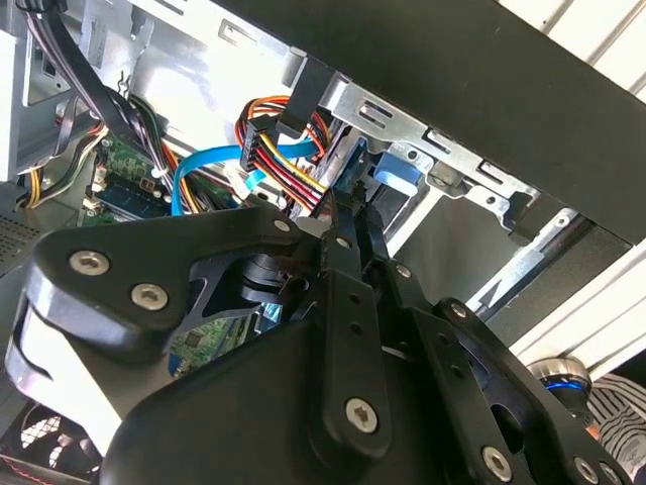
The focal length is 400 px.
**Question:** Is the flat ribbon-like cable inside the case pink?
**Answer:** No, the flat cable inside the case is blue.

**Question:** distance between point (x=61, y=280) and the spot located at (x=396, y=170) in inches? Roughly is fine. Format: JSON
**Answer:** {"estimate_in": 4}

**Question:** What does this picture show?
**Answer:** A black robotic gripper reaches into an open computer case with bundled colourful wires, a green circuit board and metal framing.

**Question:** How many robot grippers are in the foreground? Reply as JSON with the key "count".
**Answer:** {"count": 1}

